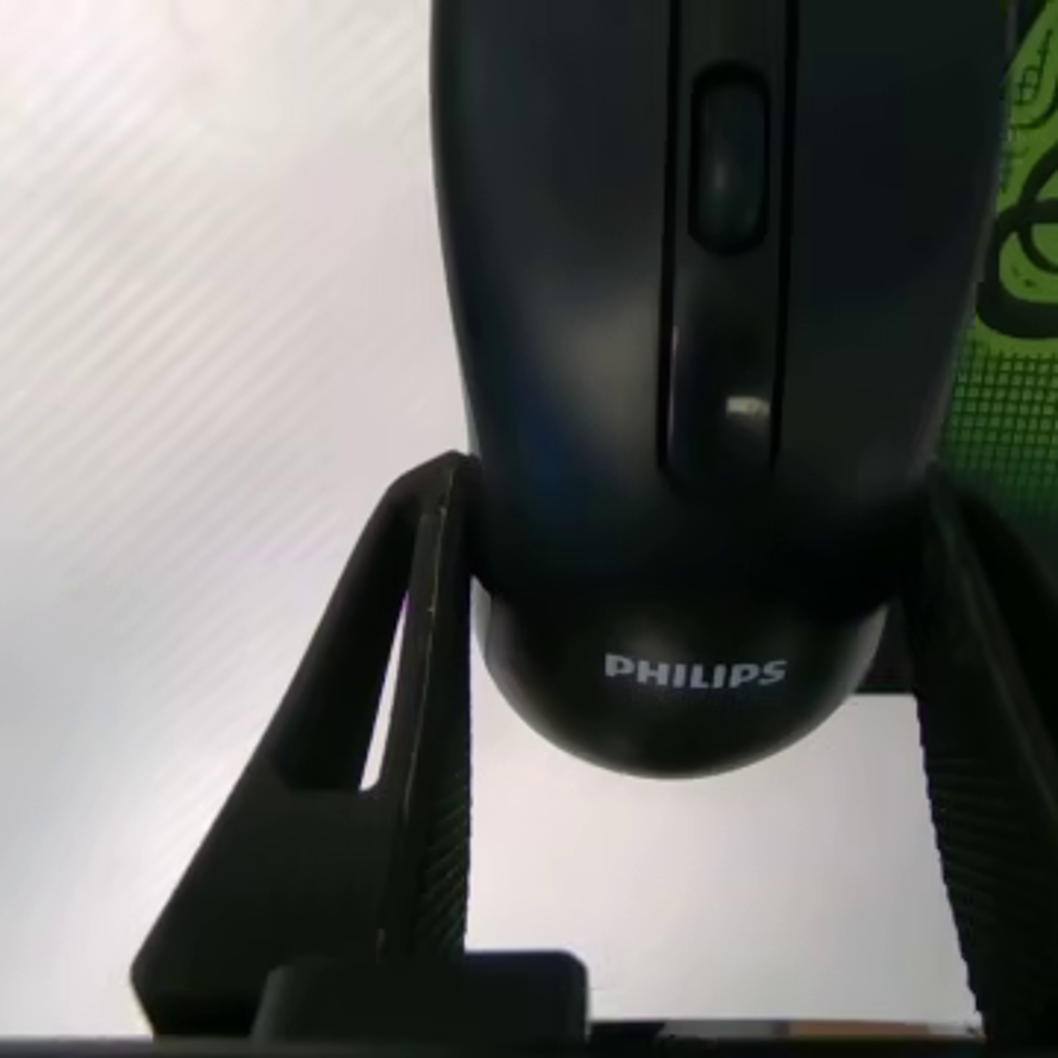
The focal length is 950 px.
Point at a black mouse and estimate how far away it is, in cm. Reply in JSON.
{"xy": [718, 160], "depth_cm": 8.8}
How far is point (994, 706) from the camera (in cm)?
8.6
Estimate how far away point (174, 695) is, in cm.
24.1
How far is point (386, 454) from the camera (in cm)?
22.8
